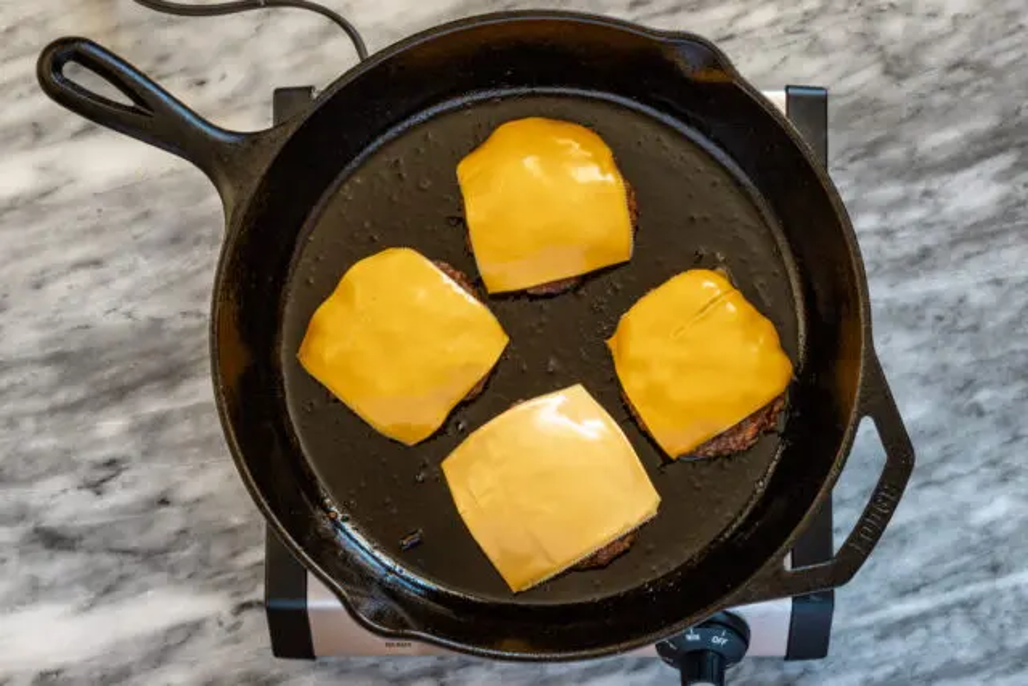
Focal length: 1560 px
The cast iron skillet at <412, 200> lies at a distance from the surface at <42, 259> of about 194 mm.
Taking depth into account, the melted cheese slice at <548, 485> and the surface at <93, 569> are 242 mm apart.
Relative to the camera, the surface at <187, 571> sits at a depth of 791 mm.
